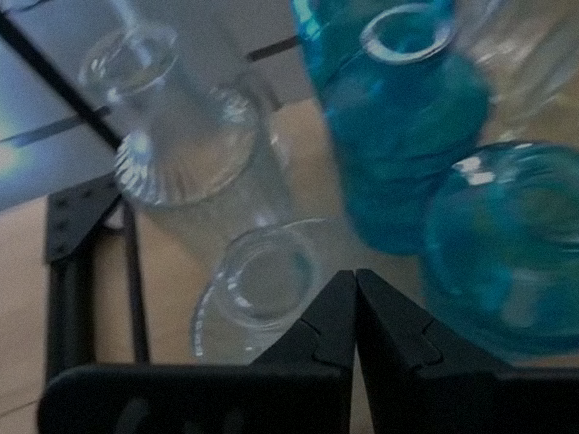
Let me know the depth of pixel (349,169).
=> 15.1 centimeters
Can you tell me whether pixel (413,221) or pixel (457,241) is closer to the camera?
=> Pixel (457,241)
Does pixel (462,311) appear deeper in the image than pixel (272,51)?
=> No
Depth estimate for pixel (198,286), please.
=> 21.7 centimeters
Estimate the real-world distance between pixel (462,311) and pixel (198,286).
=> 15.1 centimeters
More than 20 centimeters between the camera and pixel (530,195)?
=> No
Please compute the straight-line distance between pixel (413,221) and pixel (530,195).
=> 6.4 centimeters
